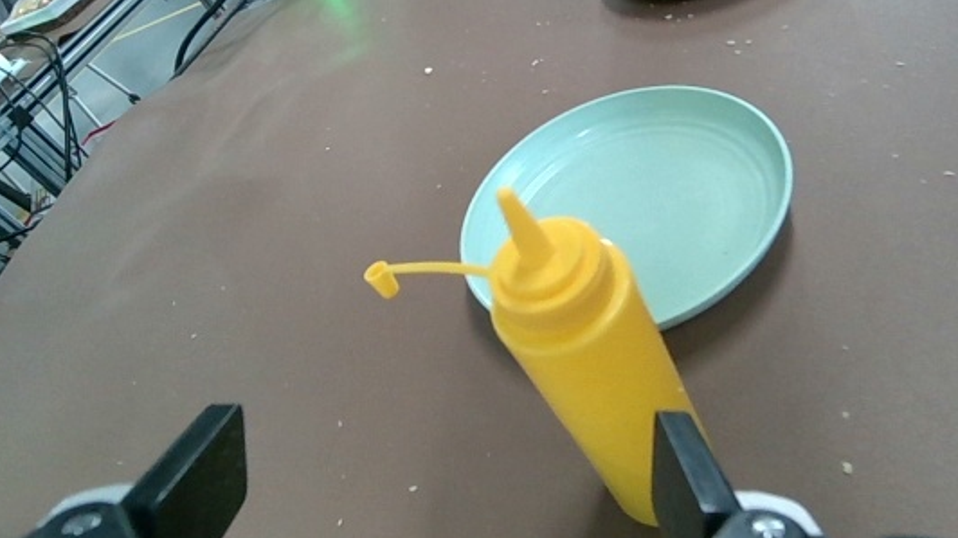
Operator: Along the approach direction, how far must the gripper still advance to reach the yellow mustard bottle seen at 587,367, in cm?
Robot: 4.8 cm or so.
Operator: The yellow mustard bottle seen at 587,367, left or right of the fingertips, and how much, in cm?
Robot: From here, 3.8 cm to the right.
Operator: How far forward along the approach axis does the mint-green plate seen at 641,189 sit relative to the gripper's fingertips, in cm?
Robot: Looks like 27.2 cm.
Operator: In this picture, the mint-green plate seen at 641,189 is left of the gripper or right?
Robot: Right!
